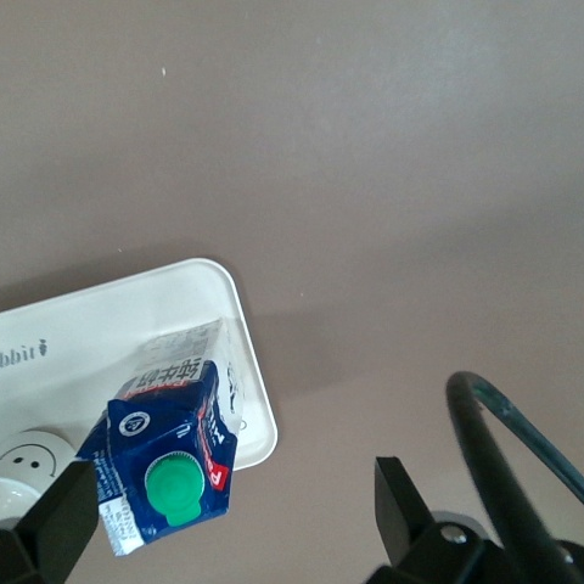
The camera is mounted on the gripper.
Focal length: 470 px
Prompt: If the tray near [43, 364] gets towed away from the middle of the image, which side goes first, right or left?
Response: left

Prompt: To get the green cap near [173, 477] out of the picture by the shortest sideways route, do I slide it right or left?
Response: left

